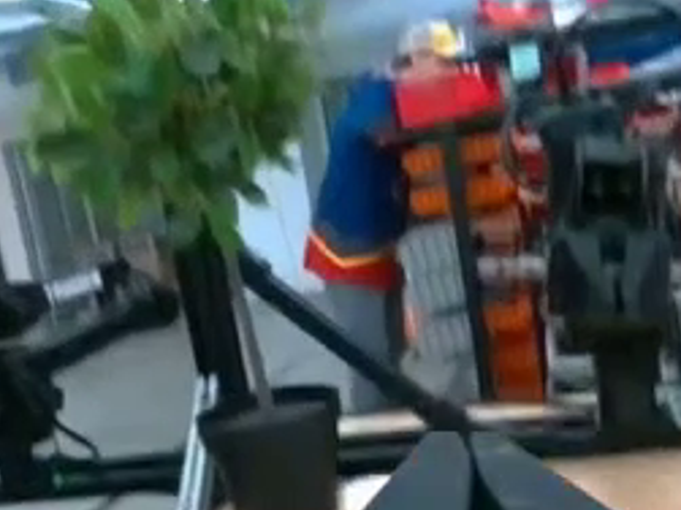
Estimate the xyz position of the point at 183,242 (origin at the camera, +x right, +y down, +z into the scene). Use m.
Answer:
(-0.111, -0.008, 0.626)

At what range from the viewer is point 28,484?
866 millimetres

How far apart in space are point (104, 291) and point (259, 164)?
17.79 inches

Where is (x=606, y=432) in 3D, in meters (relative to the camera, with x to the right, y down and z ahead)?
(0.222, 0.148, 0.712)

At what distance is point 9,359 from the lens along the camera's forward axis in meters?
0.861

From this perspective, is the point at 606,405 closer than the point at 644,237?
No

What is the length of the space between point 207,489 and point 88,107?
1.068 feet

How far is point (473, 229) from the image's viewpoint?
2.747m

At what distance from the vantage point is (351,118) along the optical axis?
9.414ft

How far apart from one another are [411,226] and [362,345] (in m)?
2.189

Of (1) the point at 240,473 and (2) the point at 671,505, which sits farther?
(1) the point at 240,473

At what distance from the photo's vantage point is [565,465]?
0.708 metres

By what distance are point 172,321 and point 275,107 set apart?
51.8 cm

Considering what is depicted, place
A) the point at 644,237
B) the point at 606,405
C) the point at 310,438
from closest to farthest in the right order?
the point at 644,237 < the point at 310,438 < the point at 606,405

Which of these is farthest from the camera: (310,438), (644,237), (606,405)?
(606,405)

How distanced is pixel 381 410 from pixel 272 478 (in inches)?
9.52

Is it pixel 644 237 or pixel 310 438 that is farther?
pixel 310 438

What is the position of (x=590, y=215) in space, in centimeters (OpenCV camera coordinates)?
(17.2, -2.6, 59.9)

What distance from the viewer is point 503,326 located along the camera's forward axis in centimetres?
275.8

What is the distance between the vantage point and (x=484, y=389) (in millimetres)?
2792

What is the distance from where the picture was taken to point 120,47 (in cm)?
60.1

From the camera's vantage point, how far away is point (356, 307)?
9.685ft

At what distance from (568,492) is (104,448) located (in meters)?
0.866
